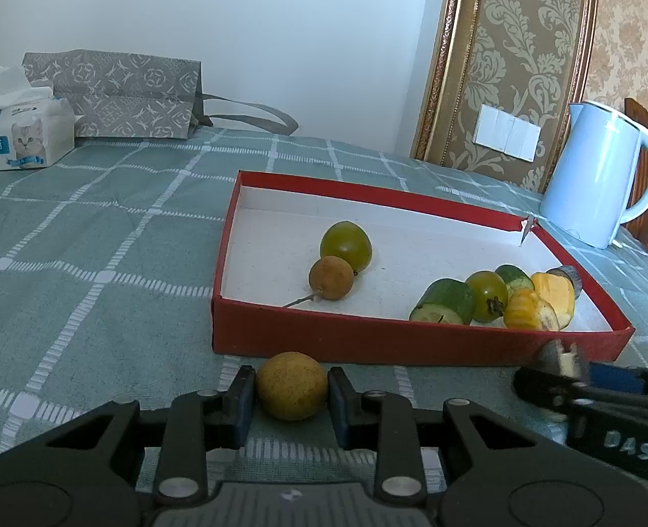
Along the viewing direction, how far away is point column 162, row 70? Roughly is fine. Spell it out. Answer: forty-four centimetres
Is it the red tray at column 396, row 340 or the round yellow-brown fruit at column 291, row 385 that's closer to the camera? Answer: the round yellow-brown fruit
closer one? point column 8, row 86 / the counter at column 40, row 302 Answer: the counter at column 40, row 302
What's the depth to point column 112, row 299? Roughly is fine. Spell it out. Answer: nineteen centimetres
